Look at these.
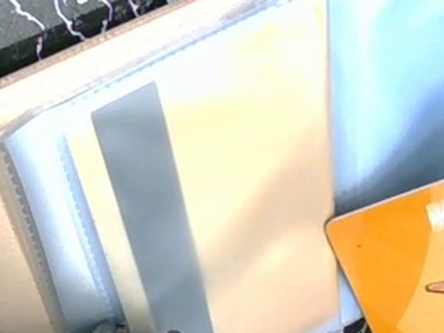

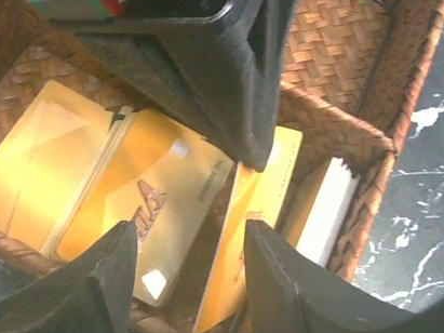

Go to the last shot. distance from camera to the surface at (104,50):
12.8 centimetres.
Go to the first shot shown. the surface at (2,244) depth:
12.0 centimetres.
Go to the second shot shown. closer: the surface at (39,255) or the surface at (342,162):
The surface at (39,255).
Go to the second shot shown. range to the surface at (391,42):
28.8 centimetres.
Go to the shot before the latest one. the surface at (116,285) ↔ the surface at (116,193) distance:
2.0 centimetres.
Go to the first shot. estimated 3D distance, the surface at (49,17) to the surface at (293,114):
5.4 centimetres.
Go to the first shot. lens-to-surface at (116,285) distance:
13.8 centimetres.
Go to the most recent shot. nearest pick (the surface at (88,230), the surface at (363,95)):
The surface at (88,230).
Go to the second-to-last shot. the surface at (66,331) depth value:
13.6 centimetres.
